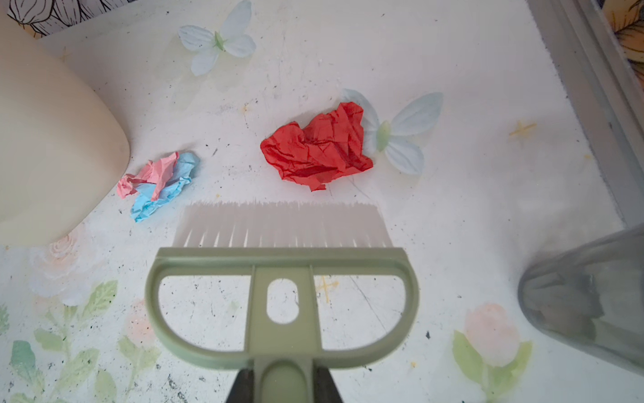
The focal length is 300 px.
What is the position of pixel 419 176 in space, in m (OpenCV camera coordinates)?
(0.092, -0.022, 0.311)

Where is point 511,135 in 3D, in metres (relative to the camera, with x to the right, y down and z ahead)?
(0.174, -0.056, 0.312)

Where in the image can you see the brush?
(284,258)

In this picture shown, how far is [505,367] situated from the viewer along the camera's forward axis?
10.37 inches

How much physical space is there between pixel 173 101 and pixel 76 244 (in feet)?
0.665

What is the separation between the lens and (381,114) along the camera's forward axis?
0.332 m

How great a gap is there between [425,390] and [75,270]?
1.283 feet

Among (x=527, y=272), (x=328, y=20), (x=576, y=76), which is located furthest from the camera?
(x=328, y=20)

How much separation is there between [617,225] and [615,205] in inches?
0.66

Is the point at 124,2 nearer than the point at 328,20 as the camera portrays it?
No

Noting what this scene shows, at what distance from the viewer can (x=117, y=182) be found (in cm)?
34.8

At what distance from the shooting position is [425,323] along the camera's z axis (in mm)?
277

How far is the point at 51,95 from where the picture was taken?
24.9 cm

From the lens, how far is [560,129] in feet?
1.013

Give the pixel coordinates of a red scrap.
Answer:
(317,145)

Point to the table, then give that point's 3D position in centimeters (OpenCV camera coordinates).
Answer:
(444, 18), at (12.8, -18.2, 35.2)

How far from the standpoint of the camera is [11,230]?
0.269 m

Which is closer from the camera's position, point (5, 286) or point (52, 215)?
point (52, 215)

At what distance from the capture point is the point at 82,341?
302 mm

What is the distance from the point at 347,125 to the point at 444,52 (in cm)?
13.1
